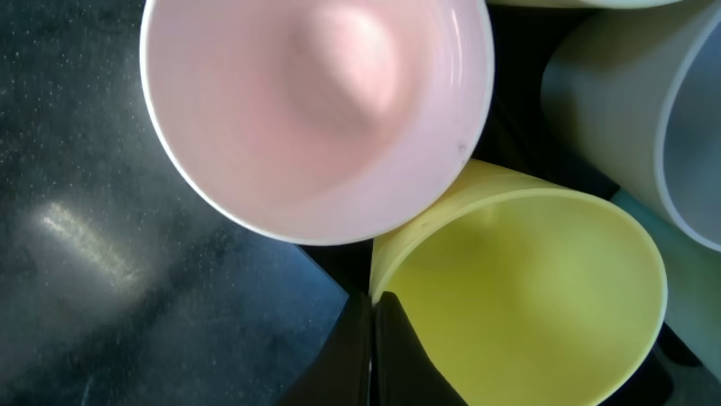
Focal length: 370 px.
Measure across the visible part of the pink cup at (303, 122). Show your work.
Physical size: about 7.4 cm
Endpoints: (152, 122), (483, 122)
Size in pixels = 483 - 152 = 331 px
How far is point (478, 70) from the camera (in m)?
0.083
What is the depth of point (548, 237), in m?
0.133
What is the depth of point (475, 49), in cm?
8.1
